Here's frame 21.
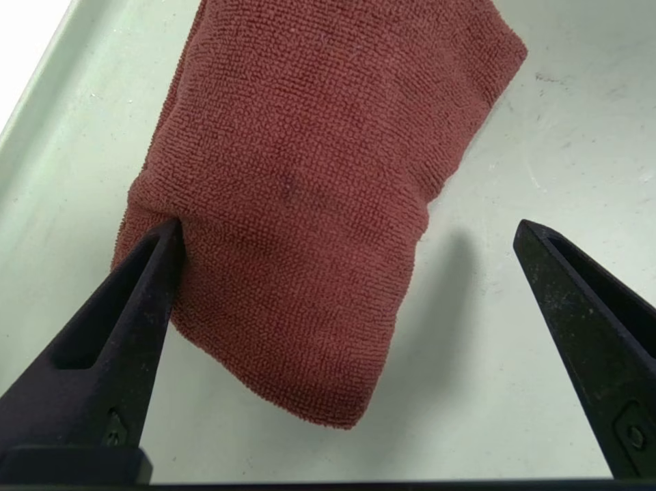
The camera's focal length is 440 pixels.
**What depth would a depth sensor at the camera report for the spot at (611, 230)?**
About 14.7 cm

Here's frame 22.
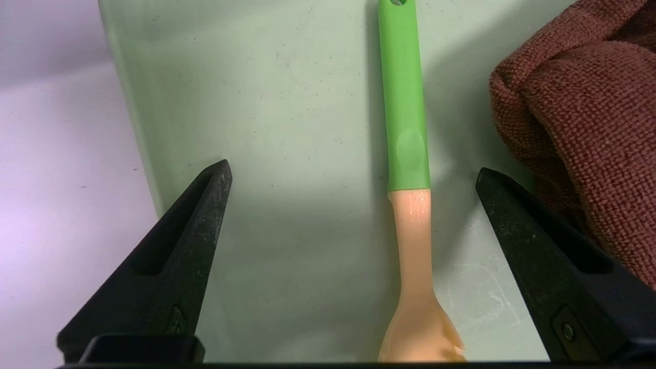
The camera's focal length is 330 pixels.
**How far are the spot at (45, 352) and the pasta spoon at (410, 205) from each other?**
About 15.1 cm

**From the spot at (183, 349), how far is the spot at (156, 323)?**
About 1.2 cm

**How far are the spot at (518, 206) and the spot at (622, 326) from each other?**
About 4.0 cm

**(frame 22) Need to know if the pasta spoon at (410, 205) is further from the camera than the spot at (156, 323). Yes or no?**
Yes

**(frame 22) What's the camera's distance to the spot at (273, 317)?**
About 12.8 cm

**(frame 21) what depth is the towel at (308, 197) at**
About 9.8 cm

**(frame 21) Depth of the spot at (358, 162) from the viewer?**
About 10.0 cm

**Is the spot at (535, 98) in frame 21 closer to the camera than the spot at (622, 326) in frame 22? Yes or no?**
No

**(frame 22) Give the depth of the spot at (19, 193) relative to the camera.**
About 12.7 cm

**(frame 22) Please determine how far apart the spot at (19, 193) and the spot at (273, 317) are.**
About 10.9 cm

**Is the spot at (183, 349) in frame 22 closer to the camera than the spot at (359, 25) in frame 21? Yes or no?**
Yes

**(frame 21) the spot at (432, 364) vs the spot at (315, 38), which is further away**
The spot at (432, 364)

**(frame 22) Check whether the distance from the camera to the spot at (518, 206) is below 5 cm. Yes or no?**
No

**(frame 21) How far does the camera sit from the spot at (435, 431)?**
About 15.5 cm

